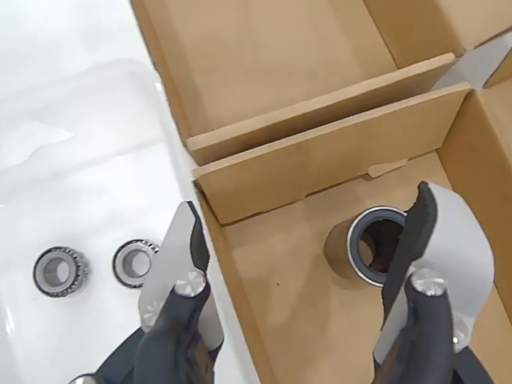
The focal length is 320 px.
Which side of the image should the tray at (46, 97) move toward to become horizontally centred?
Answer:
right
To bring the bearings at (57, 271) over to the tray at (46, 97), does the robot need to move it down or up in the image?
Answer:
up
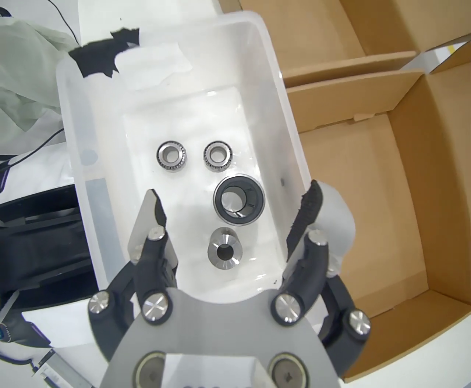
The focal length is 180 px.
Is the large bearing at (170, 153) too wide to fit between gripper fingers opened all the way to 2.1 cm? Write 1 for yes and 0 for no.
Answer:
1
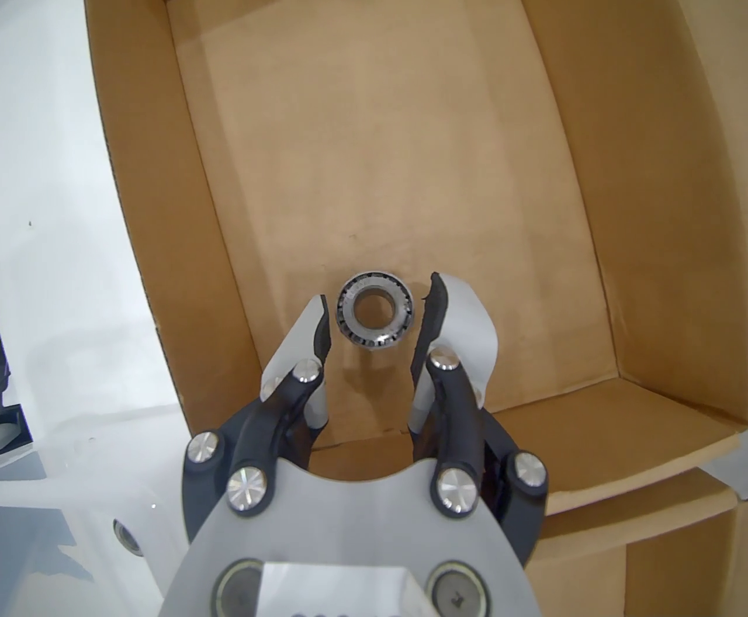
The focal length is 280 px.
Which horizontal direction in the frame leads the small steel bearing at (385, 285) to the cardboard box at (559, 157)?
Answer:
right
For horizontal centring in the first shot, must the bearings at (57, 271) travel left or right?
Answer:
right
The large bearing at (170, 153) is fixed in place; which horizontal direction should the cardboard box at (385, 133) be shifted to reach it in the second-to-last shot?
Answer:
left
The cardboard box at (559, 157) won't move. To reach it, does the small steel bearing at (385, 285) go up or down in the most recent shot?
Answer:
up
